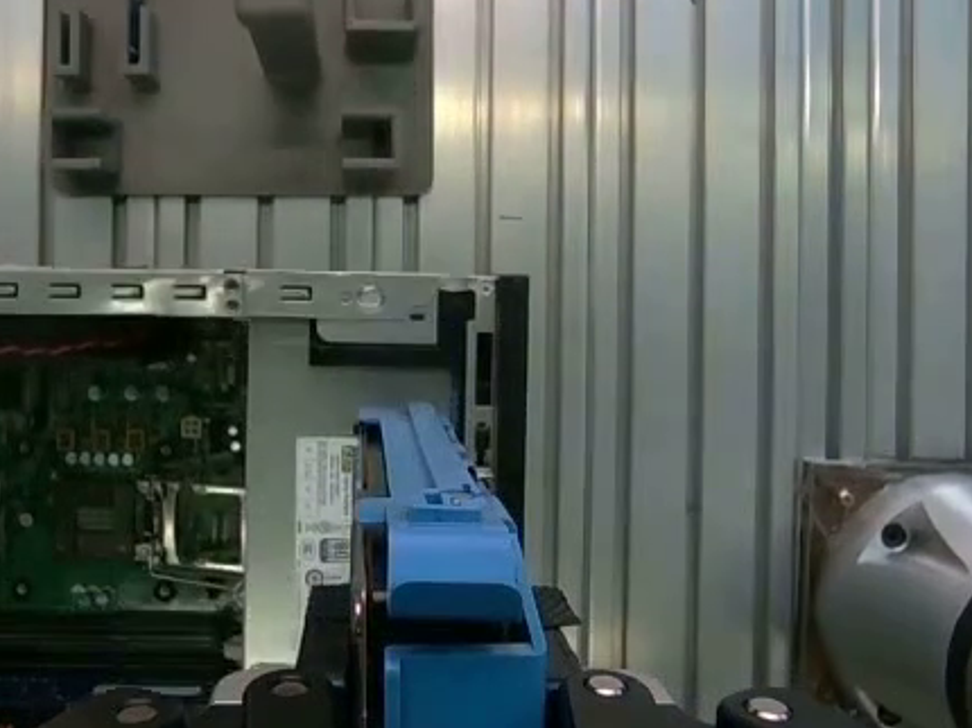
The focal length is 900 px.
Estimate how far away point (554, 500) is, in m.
0.496
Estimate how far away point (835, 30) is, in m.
0.503
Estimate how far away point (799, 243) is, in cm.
49.9
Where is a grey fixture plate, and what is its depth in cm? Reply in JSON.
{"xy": [204, 66], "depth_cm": 48.4}
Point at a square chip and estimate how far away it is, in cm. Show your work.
Pixel: (93, 507)
Opposite edges: (96, 480), (96, 557)
Size in pixels = 557 - 480 = 77 px
Actual size ~ 4.1 cm
Distance from the camera = focal length * actual size / size in pixels = 900 * 4.1 / 77 = 47.9 cm
